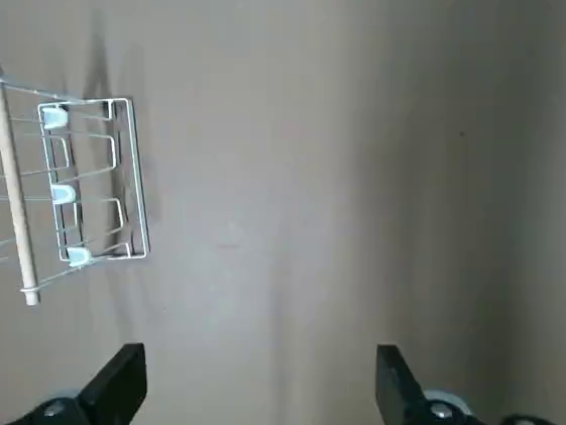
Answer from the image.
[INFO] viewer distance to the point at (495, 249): 22 in
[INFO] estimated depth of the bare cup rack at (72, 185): 23 in
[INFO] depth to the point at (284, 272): 23 in
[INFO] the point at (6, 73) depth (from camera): 22 in
